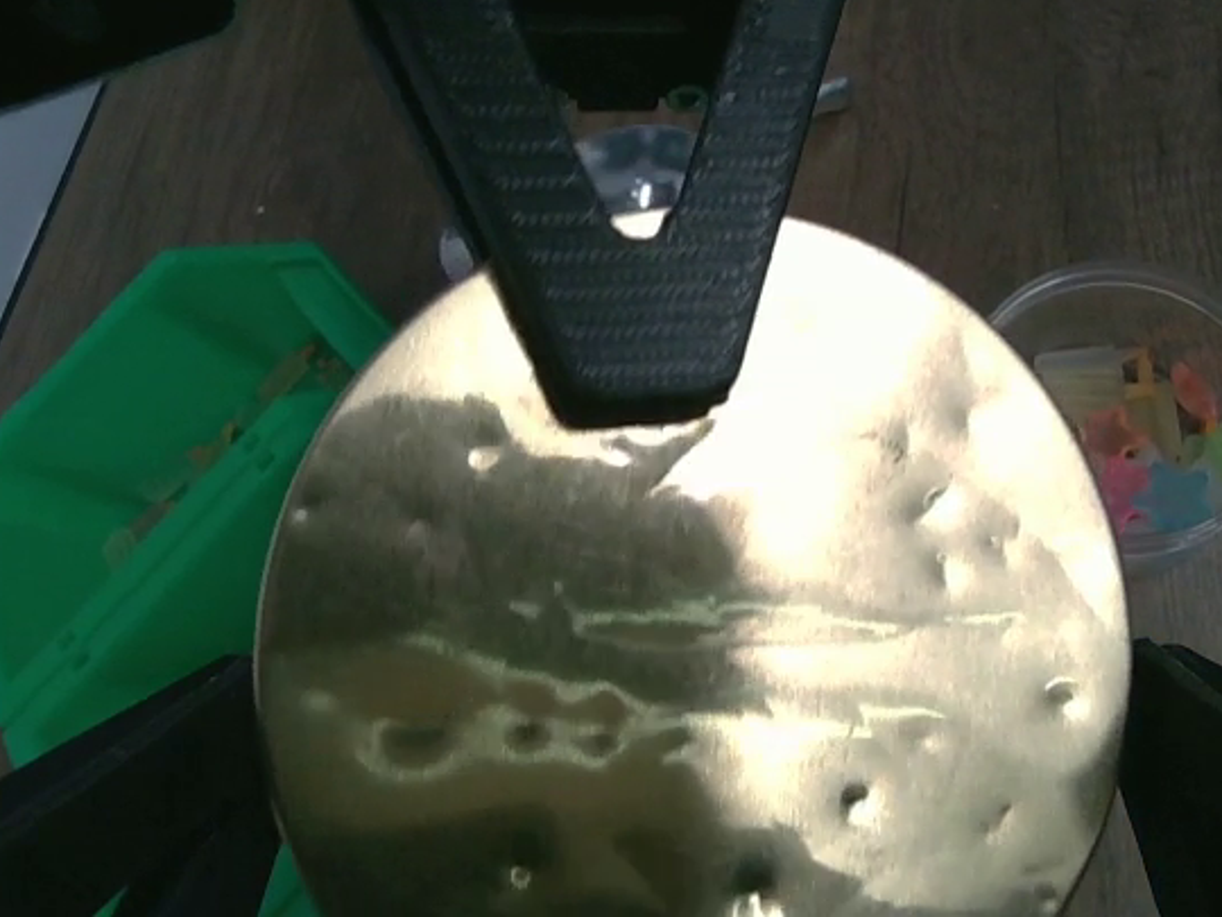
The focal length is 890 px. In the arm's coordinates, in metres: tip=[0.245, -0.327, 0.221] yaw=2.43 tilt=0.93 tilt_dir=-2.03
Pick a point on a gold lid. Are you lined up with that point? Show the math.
Gold lid: at (784, 655)
Spot straight below the gripper: (705, 704)
Error right in the picture ≈ 0.012 m
Error up in the picture ≈ 0.003 m
Picture right, in the arm's axes = (cos(yaw), sin(yaw)) = (cos(2.43), sin(2.43)) = (-0.757, 0.653)
Picture up, in the arm's axes = (-sin(yaw), cos(yaw)) = (-0.653, -0.757)
Move = error right × picture right + error up × picture up = 0.012 × (-0.757, 0.653) + 0.003 × (-0.653, -0.757) = (-0.011, 0.006) m
New position = tip + move = (0.245, -0.327) + (-0.011, 0.006) = (0.234, -0.321) m
Length of the move = √((-0.011)² + 0.006²) = 0.013 m
Lined up (within 0.02 m)? 0.013 < 0.02, so yes
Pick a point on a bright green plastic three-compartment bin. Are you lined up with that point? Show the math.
Bright green plastic three-compartment bin: at (125, 492)
Spot straight below the gripper: (705, 704)
Error right in the picture ≈ -0.341 m
Error up in the picture ≈ 0.122 m
Picture right, in the arm's axes = (cos(yaw), sin(yaw)) = (cos(2.43), sin(2.43)) = (-0.757, 0.653)
Picture up, in the arm's axes = (-sin(yaw), cos(yaw)) = (-0.653, -0.757)
Move = error right × picture right + error up × picture up = -0.341 × (-0.757, 0.653) + 0.122 × (-0.653, -0.757) = (0.178, -0.315) m
New position = tip + move = (0.245, -0.327) + (0.178, -0.315) = (0.423, -0.642) m
Length of the move = √(0.178² + (-0.315)²) = 0.362 m
Lined up (within 0.02 m)? 0.362 ≥ 0.02, so no
